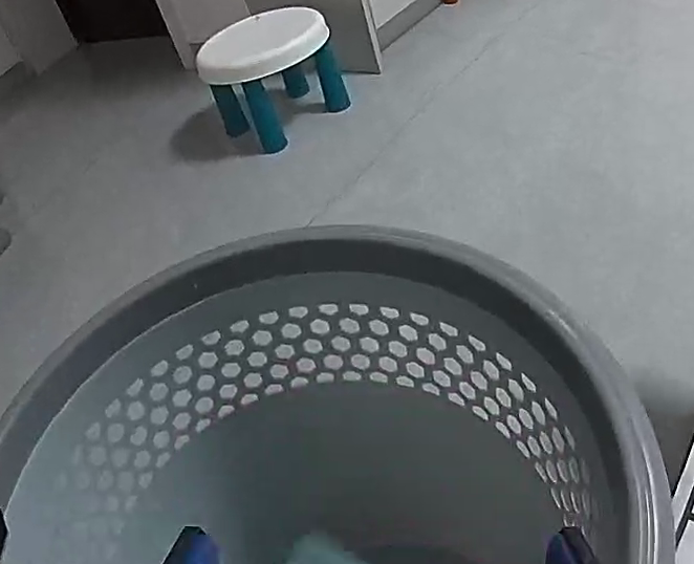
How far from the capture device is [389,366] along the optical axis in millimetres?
308

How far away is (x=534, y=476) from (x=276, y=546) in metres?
0.193

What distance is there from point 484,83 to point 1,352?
1.056 m

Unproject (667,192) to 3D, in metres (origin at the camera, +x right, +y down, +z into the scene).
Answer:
(0.499, -0.158, 0.928)

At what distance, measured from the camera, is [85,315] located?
105.1 centimetres

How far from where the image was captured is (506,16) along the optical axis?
4.805ft

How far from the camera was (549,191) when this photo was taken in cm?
98.0

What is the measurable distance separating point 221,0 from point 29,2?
3.803 feet

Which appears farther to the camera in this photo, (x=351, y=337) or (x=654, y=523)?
(x=351, y=337)

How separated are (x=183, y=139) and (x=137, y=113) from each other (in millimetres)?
281

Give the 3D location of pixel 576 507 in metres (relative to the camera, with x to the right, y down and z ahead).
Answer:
(0.088, 0.085, 0.226)

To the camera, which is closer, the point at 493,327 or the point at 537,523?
the point at 493,327

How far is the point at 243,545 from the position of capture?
1.214 feet

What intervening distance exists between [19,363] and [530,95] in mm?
1057

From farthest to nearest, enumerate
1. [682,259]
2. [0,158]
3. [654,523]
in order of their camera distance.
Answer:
[0,158] → [682,259] → [654,523]

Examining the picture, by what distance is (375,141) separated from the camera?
1181 mm

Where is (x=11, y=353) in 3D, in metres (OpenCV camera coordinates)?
(-0.602, 0.106, 1.041)

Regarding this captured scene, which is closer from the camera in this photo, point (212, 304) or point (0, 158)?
point (212, 304)

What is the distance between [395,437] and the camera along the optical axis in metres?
0.334

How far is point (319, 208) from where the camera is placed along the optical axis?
1.079 metres

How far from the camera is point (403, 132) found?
46.54 inches

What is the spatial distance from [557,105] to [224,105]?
0.654m

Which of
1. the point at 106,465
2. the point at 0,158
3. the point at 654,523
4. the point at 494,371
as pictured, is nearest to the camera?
the point at 654,523
